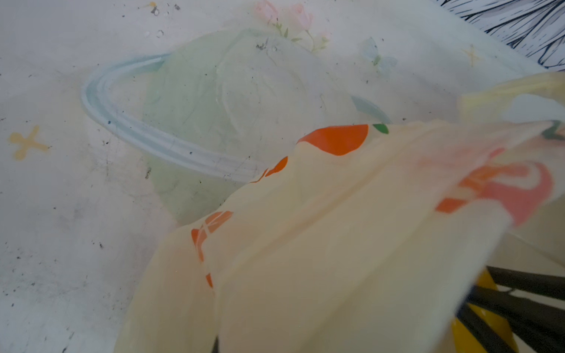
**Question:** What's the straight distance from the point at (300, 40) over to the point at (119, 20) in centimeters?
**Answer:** Estimated: 16.6 cm.

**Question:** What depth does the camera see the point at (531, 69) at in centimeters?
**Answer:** 38.7 cm.

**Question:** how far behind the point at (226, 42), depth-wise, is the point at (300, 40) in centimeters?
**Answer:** 3.3 cm, approximately.

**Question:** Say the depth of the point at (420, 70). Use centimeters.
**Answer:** Close to 30.5 cm.

